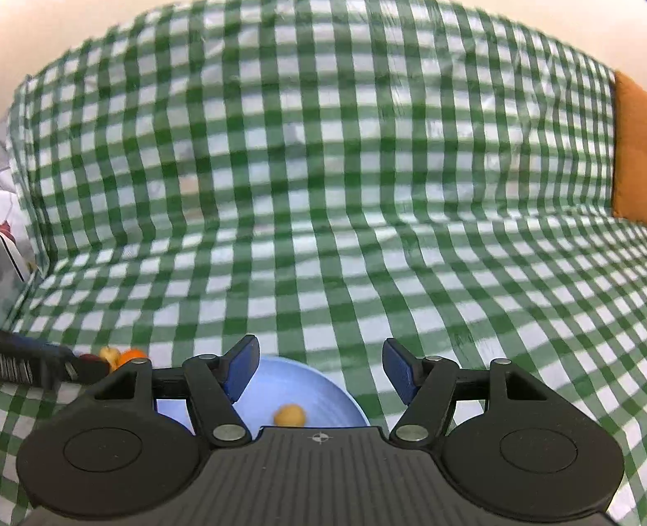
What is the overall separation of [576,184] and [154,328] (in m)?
0.884

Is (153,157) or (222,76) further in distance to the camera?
(153,157)

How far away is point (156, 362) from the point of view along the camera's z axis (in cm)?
29.3

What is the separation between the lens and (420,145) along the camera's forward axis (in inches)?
19.17

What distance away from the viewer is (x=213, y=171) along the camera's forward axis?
46.8 centimetres

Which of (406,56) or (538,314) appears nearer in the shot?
(538,314)

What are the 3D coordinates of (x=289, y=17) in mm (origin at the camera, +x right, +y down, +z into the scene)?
(-54, -401, 386)

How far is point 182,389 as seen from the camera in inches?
3.11

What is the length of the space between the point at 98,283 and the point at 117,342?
6.01 inches

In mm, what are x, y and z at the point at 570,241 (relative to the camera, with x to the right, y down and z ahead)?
(484, -46, 463)

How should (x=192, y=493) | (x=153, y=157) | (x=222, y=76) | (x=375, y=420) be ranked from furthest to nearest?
1. (x=153, y=157)
2. (x=222, y=76)
3. (x=375, y=420)
4. (x=192, y=493)

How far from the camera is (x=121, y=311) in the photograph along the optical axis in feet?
1.138

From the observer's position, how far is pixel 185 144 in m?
0.438

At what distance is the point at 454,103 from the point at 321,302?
0.418 m

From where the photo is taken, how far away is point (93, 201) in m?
0.439

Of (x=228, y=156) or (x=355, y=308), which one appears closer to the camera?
(x=355, y=308)

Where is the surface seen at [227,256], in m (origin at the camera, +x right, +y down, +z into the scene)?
(-0.139, -0.009, 0.435)

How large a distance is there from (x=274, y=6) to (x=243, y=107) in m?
0.193

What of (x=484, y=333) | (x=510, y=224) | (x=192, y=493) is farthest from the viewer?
(x=510, y=224)

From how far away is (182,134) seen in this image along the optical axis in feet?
1.405

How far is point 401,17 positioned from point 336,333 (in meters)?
0.525

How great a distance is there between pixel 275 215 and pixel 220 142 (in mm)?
153

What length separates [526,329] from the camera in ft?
0.985
